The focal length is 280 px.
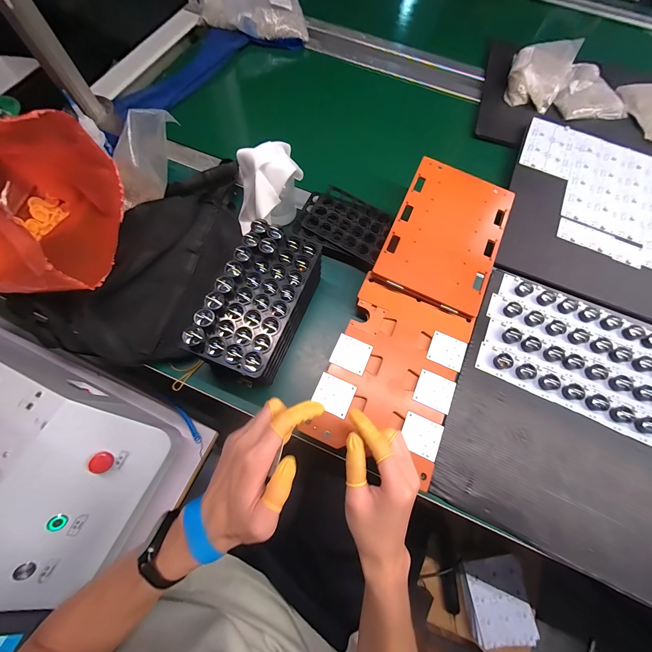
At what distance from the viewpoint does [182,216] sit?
444mm

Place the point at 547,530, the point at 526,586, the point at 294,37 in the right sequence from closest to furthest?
the point at 547,530, the point at 294,37, the point at 526,586

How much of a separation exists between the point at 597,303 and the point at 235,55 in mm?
918

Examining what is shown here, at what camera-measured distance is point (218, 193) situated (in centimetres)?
46.5

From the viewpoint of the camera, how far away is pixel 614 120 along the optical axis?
1.915 ft

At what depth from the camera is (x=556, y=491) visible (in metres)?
0.351

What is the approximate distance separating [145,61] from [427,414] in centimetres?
92.2

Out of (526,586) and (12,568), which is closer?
(12,568)

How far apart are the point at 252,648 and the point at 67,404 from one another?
400mm

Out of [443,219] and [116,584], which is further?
[443,219]

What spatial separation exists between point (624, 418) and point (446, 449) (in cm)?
24.8

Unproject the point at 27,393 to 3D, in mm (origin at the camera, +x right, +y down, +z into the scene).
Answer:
(-417, 95, 385)

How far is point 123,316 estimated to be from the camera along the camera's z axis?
0.388 meters

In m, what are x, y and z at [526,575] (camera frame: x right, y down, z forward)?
(0.524, 0.651, 0.722)

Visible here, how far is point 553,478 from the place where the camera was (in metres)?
0.357

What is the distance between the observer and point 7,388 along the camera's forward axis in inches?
15.23

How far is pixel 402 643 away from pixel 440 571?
611mm

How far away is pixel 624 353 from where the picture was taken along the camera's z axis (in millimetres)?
403

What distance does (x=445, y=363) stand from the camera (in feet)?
1.230

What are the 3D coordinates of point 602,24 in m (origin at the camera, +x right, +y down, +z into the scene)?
(0.887, -0.969, 0.886)

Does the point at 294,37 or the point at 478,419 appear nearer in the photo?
the point at 478,419

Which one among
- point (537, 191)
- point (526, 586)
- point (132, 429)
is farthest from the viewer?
point (526, 586)

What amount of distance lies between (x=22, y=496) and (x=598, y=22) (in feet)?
5.944
